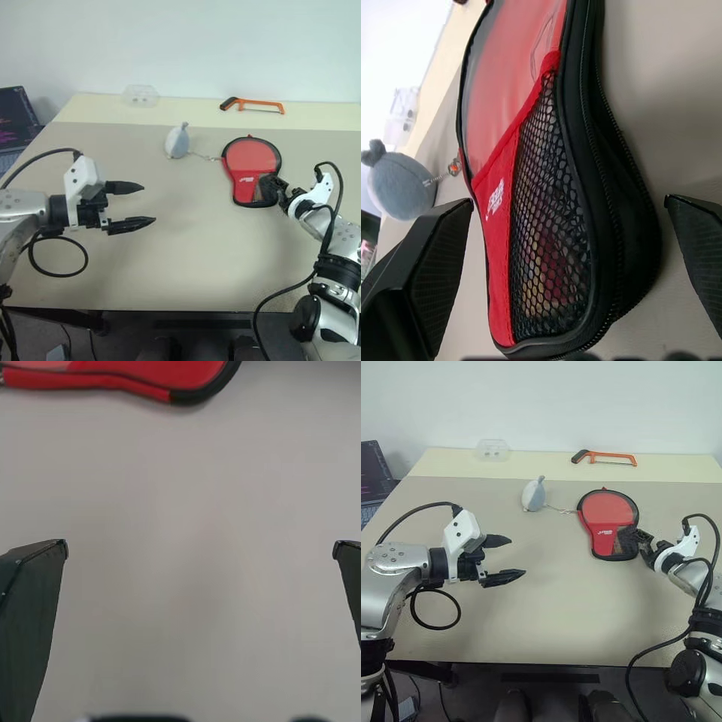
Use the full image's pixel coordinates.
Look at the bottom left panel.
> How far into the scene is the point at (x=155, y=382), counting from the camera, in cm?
30.2 cm.
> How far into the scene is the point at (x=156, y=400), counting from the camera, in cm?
30.4 cm.
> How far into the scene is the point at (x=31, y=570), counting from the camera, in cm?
7.7 cm.
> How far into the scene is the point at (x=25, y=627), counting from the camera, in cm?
7.3 cm.
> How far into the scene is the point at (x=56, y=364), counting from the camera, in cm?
31.9 cm.
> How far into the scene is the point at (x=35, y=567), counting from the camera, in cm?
8.0 cm.
